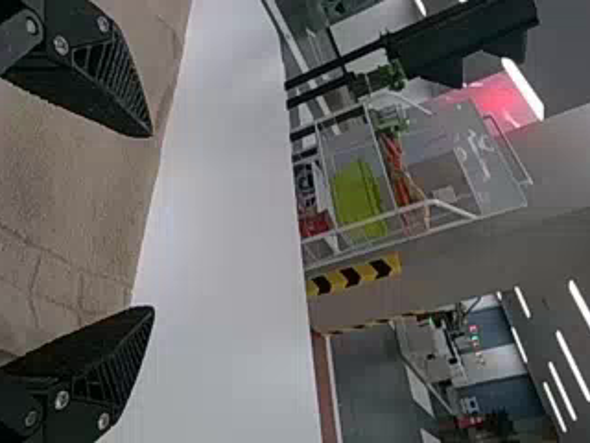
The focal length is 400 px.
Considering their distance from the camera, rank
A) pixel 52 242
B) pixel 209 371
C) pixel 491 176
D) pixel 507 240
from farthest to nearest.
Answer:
pixel 507 240 → pixel 491 176 → pixel 209 371 → pixel 52 242

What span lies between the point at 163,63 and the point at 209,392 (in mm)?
355

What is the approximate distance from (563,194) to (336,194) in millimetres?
1248

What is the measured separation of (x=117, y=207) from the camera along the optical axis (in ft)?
1.037

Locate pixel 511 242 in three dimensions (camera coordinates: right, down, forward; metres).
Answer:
(1.233, 0.121, 2.238)

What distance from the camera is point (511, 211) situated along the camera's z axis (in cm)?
216.8

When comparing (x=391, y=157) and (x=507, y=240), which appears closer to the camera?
(x=391, y=157)

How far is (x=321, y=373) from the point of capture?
9.681 feet

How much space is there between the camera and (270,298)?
53.5 centimetres

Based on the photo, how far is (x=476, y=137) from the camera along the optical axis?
198.8cm

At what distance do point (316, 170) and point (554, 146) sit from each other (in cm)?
139.3

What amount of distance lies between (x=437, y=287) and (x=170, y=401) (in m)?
2.538

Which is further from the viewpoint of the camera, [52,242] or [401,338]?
[401,338]

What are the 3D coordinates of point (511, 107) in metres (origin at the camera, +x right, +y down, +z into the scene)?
(1.498, -0.785, 2.710)

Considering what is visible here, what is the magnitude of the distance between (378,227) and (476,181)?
1.715 feet

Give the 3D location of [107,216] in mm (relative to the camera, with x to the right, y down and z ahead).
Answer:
(-141, -4, 305)

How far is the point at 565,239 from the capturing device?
2237mm

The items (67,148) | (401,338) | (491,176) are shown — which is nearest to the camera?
(67,148)

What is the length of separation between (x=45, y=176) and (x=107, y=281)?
81 mm

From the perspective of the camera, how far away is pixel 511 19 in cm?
205.1

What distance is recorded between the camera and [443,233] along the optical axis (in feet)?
7.486

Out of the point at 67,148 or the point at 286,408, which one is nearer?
the point at 67,148

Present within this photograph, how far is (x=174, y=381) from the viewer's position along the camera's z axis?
321 mm
